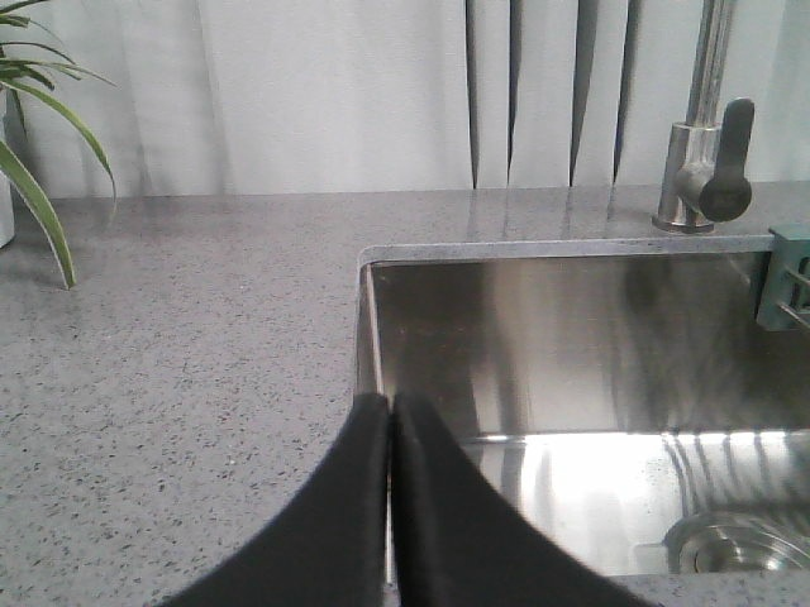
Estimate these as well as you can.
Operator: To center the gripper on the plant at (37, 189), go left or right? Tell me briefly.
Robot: My answer: left.
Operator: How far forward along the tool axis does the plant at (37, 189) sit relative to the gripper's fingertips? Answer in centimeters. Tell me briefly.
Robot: It's 35.0cm.
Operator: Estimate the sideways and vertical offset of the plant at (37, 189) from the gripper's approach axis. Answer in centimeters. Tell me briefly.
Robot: You'd move 25.0cm to the left and 3.5cm down.
